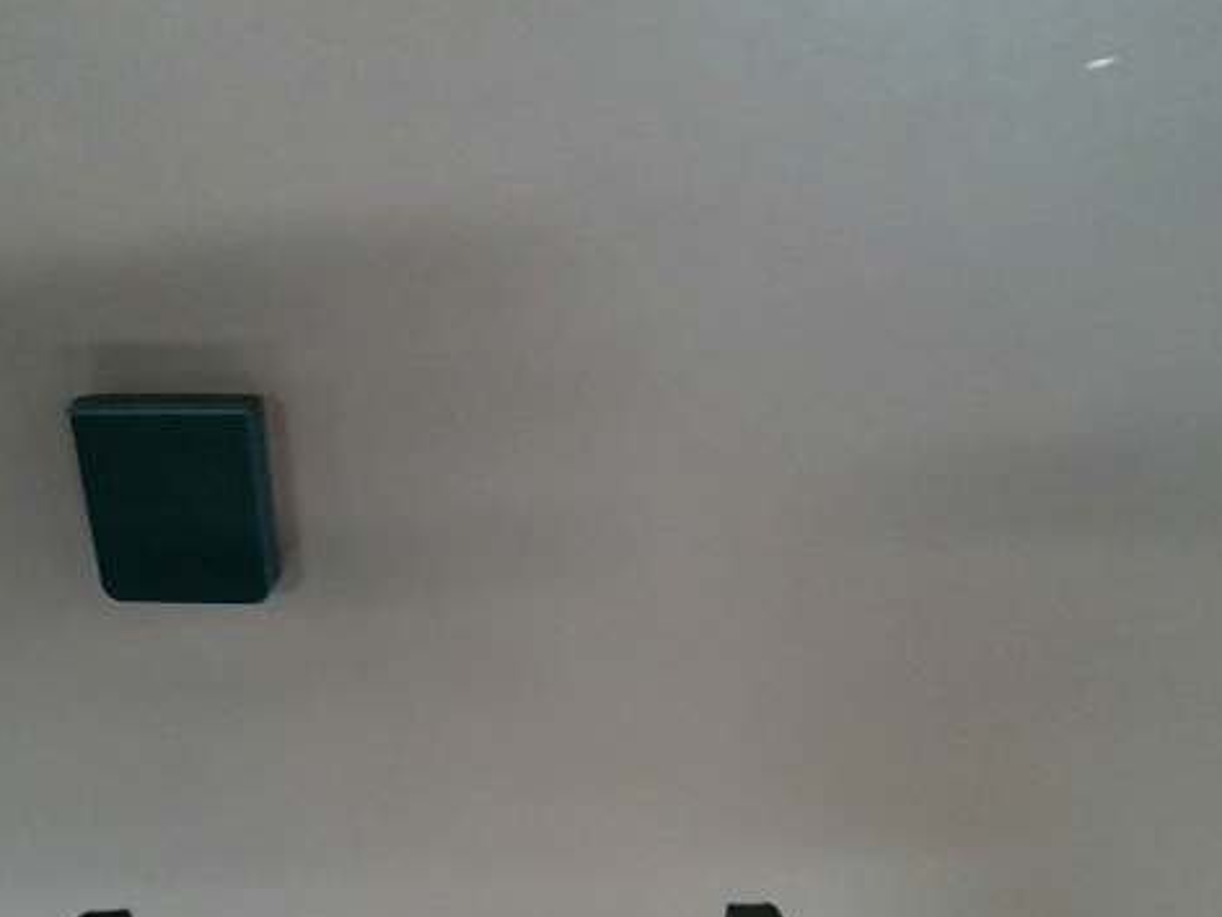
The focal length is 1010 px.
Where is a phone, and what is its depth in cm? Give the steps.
Location: (177, 501)
Endpoints: (173, 395), (173, 602)
Size in the image = 602 - 395 = 207 px
True size ~ 8.4 cm
Depth = focal length * true size / size in the image = 1010 * 8.4 / 207 = 41.0 cm
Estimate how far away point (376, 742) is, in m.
0.45
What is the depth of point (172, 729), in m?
0.45
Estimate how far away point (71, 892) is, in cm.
49.6
